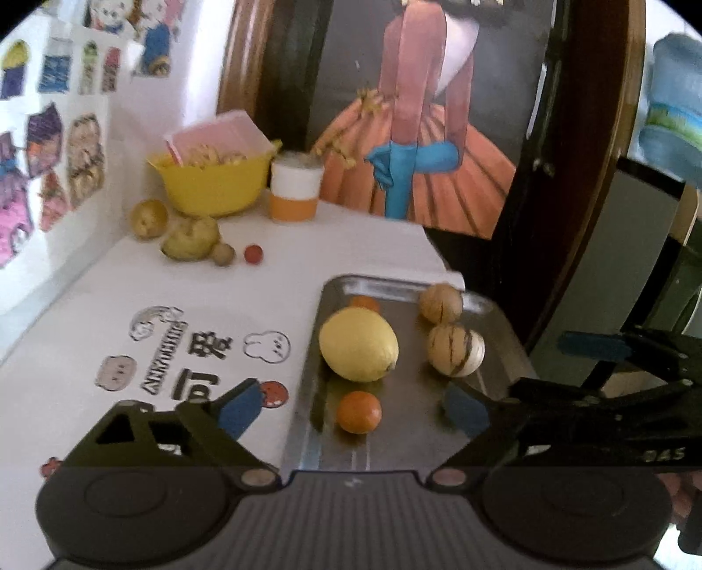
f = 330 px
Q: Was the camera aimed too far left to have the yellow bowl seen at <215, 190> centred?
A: No.
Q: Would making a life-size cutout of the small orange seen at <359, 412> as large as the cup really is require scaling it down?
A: No.
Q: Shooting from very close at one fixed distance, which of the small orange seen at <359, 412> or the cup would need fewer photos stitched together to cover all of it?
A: The small orange.
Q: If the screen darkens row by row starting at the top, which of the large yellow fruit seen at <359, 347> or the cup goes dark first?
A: The cup.
